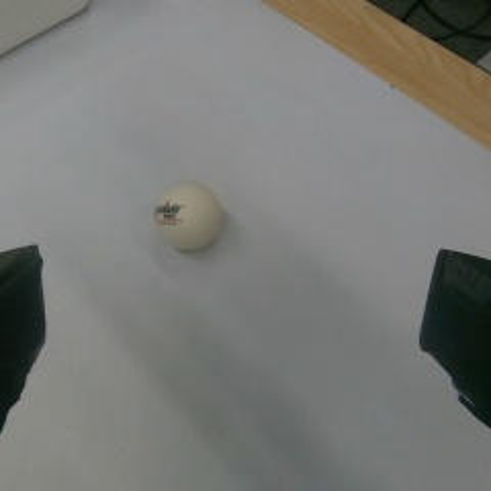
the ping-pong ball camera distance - 24.2cm.
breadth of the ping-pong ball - 3.7cm.
